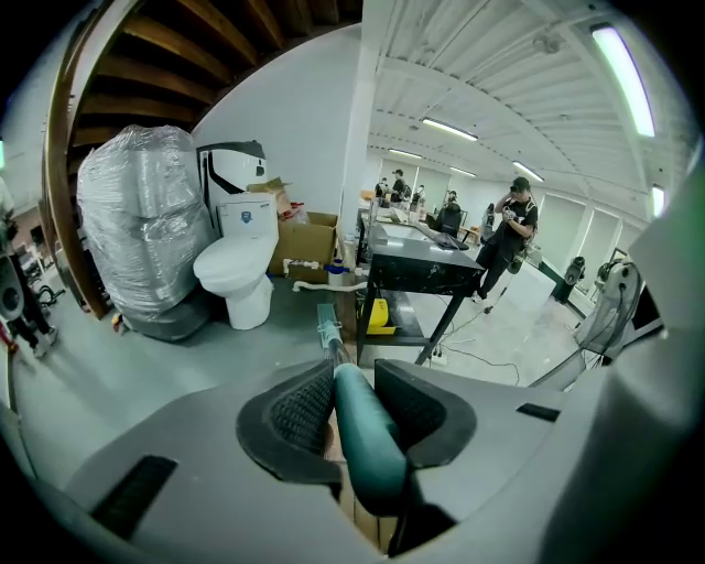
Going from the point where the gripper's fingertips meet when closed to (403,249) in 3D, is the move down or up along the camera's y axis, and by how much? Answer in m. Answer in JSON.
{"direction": "up", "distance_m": 0.188}

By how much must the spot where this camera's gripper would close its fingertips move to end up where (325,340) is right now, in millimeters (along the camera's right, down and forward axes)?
(-163, 323, 874)

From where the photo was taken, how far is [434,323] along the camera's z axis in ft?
5.543

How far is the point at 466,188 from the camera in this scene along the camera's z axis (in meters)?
5.645

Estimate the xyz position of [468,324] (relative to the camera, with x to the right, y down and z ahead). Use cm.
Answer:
(138.2, 52.7, 169.2)

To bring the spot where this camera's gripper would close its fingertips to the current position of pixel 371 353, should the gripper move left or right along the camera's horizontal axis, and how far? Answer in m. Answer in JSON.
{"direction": "right", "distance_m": 0.159}

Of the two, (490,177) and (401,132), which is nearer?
(401,132)

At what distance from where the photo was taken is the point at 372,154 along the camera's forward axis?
5601mm

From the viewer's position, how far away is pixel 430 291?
0.710 meters

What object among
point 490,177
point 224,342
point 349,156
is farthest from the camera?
point 490,177

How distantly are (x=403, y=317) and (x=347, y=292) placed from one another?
52.8cm

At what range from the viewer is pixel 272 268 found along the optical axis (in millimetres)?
1424

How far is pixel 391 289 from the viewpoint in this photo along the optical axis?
707 mm

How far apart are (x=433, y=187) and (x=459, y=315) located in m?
6.199

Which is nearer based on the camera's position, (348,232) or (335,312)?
(335,312)

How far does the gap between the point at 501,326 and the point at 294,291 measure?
252.5 cm

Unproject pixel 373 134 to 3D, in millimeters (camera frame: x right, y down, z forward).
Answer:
(775, -4840, 4535)

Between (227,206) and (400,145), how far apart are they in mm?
6453

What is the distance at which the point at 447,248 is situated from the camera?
874 mm

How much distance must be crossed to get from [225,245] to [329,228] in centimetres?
74.1

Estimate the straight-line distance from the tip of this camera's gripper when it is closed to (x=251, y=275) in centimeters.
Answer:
83.8

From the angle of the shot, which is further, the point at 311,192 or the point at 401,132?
the point at 401,132

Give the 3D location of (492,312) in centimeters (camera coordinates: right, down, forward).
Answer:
(204.4, 47.2, 196.0)

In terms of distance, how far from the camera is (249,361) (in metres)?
0.769

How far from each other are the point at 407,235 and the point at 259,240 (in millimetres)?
911

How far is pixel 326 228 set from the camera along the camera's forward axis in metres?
1.265

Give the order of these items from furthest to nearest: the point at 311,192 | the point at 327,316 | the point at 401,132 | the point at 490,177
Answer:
the point at 490,177 → the point at 401,132 → the point at 311,192 → the point at 327,316
